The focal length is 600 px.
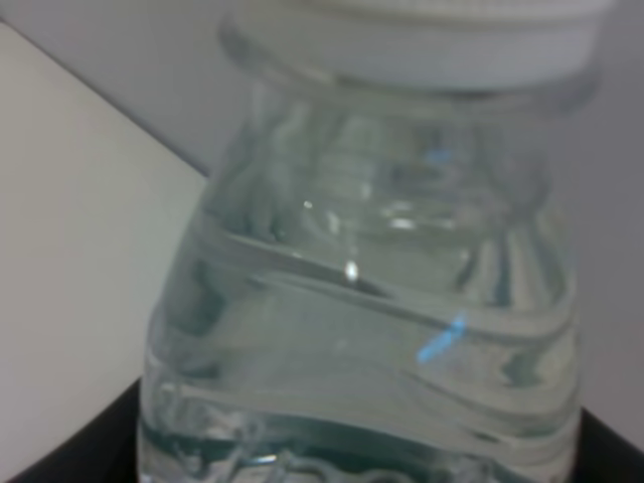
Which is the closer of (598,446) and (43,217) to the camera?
(598,446)

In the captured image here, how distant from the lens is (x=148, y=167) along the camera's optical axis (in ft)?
1.239

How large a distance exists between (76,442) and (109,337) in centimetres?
18.8

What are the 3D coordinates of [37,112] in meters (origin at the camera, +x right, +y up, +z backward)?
(-0.189, 0.089, -0.412)

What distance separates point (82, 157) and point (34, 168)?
0.091ft

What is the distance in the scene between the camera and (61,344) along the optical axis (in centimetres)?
27.0

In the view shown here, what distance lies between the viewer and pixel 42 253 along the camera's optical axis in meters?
0.313

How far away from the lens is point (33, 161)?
371 millimetres

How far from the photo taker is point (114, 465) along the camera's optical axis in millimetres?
111

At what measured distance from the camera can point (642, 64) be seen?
213 mm

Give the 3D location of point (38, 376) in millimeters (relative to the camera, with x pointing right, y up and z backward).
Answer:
(-117, -55, -256)

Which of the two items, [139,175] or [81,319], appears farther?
[139,175]

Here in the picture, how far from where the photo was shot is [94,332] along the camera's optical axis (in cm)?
27.7

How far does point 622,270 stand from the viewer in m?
0.256

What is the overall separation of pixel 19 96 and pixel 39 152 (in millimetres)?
73

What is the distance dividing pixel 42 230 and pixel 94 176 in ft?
0.176

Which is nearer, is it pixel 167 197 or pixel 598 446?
pixel 598 446
